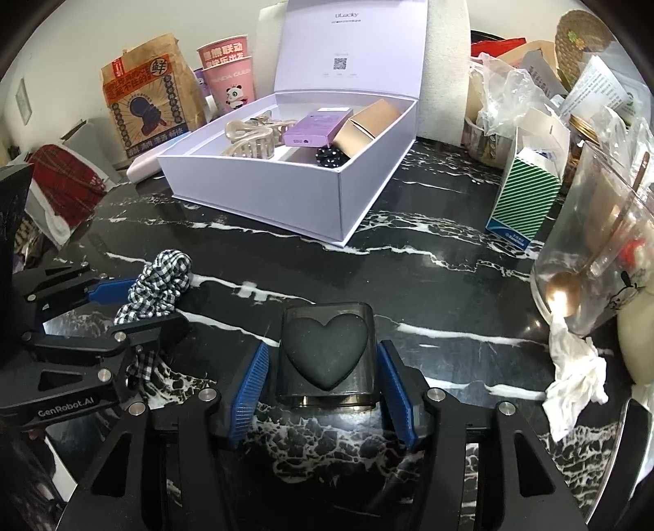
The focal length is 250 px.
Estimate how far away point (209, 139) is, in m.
0.260
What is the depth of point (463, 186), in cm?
21.4
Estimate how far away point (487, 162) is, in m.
0.232
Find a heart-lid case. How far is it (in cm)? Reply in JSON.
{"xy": [328, 349], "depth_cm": 9.6}
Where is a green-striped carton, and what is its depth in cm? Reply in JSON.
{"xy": [507, 220], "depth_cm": 15.6}
